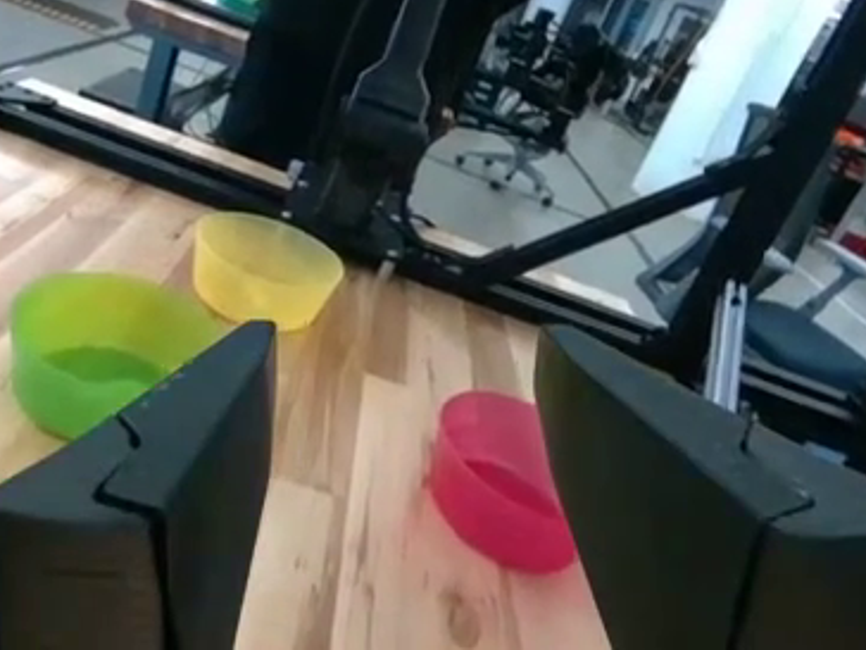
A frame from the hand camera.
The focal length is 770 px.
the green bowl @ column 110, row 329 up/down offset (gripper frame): down: 17 centimetres
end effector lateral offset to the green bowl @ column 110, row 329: left: 16 centimetres
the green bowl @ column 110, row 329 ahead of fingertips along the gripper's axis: 33 centimetres
